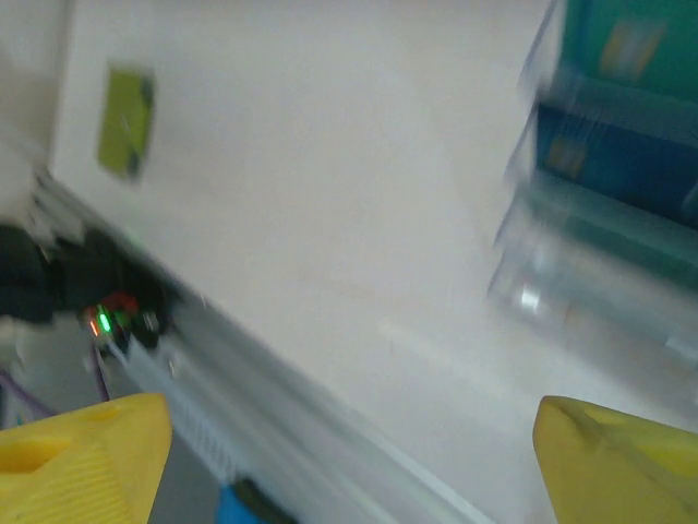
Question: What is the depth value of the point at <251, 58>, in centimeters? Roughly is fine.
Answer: 33 cm

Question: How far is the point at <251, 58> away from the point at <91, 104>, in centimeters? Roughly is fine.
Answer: 31 cm

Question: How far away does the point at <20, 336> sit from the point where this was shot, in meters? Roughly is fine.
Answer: 0.68 m

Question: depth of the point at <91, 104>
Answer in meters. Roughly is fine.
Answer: 0.52 m

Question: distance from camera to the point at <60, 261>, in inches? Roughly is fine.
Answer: 15 in

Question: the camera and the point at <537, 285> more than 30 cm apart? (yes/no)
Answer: no

